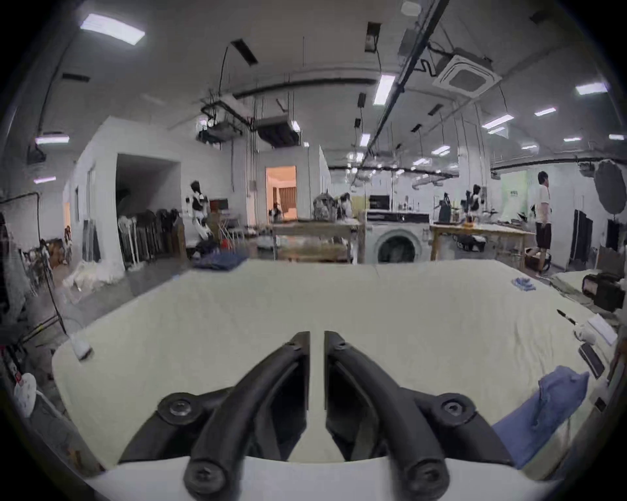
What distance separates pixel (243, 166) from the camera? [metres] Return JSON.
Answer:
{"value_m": 5.64}
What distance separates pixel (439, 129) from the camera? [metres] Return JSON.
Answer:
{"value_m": 5.58}
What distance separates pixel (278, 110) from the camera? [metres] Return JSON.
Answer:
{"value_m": 6.20}
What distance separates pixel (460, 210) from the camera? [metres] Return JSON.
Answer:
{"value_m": 4.68}
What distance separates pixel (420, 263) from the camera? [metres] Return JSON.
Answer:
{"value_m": 0.99}
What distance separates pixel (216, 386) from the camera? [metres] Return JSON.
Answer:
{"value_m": 0.27}
